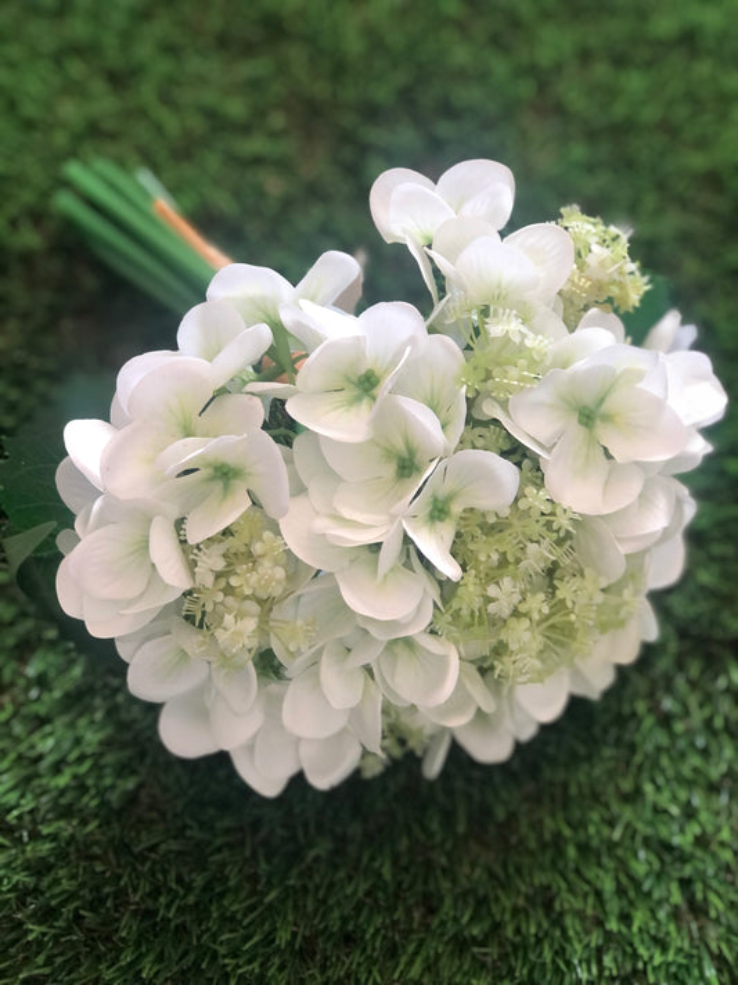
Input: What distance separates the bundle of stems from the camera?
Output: 48.6 centimetres.
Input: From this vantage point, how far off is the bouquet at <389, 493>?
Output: 32.0 centimetres.
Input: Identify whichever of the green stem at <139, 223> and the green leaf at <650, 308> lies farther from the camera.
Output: The green stem.
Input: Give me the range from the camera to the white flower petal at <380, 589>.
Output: 31.5 centimetres.
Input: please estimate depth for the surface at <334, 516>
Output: 31.6 centimetres.
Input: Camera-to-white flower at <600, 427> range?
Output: 32.6 centimetres.
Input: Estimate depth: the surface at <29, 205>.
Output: 51.3 centimetres.
